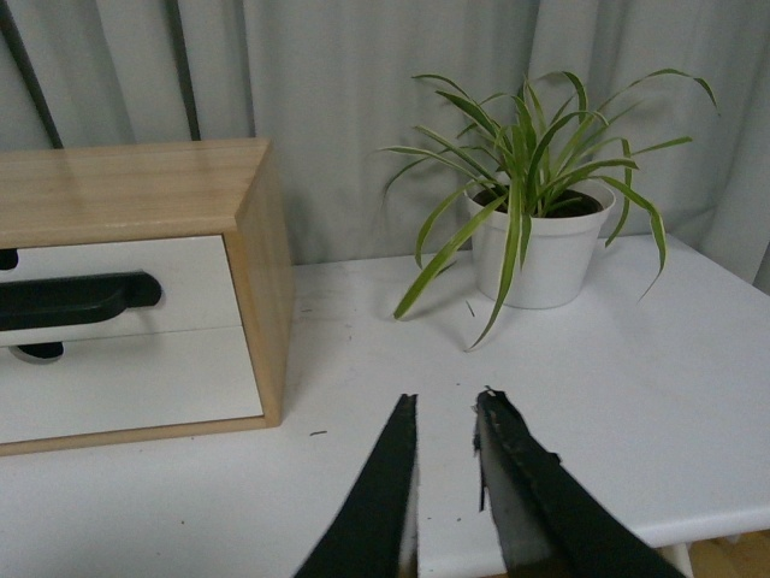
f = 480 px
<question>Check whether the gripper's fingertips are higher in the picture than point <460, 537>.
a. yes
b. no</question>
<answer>a</answer>
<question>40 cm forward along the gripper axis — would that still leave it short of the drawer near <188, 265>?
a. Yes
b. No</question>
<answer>b</answer>
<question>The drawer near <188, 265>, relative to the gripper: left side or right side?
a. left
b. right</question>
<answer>a</answer>
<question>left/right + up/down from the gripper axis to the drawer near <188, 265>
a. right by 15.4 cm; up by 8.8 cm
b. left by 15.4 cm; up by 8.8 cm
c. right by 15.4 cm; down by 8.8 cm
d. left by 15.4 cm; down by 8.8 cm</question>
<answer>d</answer>
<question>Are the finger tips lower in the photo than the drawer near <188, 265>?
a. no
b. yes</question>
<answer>b</answer>
